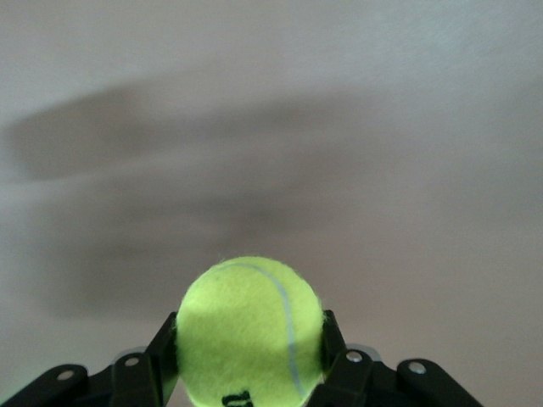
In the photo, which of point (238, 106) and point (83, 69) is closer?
point (238, 106)

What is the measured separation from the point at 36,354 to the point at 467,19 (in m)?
0.765

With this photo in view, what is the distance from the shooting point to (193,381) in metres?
0.129

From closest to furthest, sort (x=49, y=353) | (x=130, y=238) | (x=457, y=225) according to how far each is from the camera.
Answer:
(x=457, y=225)
(x=130, y=238)
(x=49, y=353)

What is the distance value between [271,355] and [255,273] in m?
0.033

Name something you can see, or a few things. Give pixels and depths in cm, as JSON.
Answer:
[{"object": "ball", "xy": [250, 326], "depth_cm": 12.6}]

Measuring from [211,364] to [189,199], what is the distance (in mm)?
278

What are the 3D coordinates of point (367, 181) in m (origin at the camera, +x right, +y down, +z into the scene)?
(0.095, -0.024, 0.330)

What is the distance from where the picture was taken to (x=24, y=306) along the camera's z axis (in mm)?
527

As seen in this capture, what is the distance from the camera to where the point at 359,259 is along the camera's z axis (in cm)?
36.3

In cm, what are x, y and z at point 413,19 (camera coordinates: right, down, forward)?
(11.8, -15.6, 27.3)

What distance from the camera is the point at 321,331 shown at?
136 mm

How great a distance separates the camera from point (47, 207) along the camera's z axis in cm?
44.0

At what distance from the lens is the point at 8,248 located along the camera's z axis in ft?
1.594

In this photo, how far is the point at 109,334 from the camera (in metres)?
0.504

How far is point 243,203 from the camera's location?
1.216 feet

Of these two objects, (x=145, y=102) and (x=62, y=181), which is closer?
(x=145, y=102)

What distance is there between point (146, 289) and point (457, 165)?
40.8 centimetres
